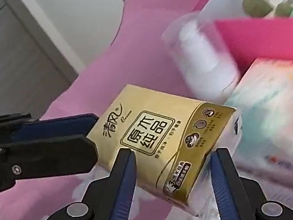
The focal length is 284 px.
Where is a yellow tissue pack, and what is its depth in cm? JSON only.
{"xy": [166, 137], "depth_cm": 13.3}
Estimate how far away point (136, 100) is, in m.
0.15
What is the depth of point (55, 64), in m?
1.44
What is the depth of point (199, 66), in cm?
22.4
